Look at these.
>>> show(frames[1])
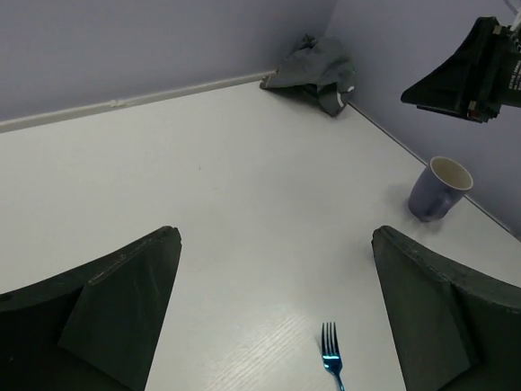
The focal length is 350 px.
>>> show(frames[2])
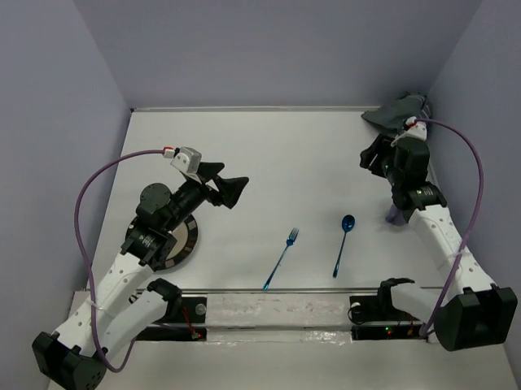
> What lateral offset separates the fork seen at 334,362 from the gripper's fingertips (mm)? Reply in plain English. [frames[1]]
That's 61 millimetres right.
